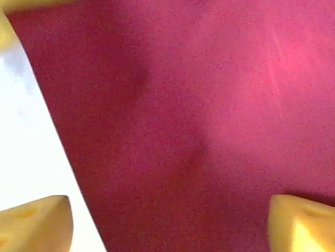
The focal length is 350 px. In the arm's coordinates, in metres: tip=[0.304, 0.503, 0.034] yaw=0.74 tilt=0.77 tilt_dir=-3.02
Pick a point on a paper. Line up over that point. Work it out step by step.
Paper: pixel (266, 60)
Going straight down, the gripper lands at: (206, 194)
Gap right in the picture ≈ 0.019 m
Gap up in the picture ≈ 0.040 m
Picture right, in the arm's axes = (cos(yaw), sin(yaw)) = (cos(0.74), sin(0.74)) = (0.738, 0.674)
Picture up, in the arm's axes = (-sin(yaw), cos(yaw)) = (-0.674, 0.738)
Move = gap right × picture right + gap up × picture up = 0.019 × (0.738, 0.674) + 0.040 × (-0.674, 0.738) = (-0.013, 0.042) m
New position = tip + move = (0.304, 0.503) + (-0.013, 0.042) = (0.291, 0.545) m
Distance to move = √((-0.013)² + 0.042²) = 0.044 m
Lined up already (within 0.02 m)? 0.044 ≥ 0.02, so no
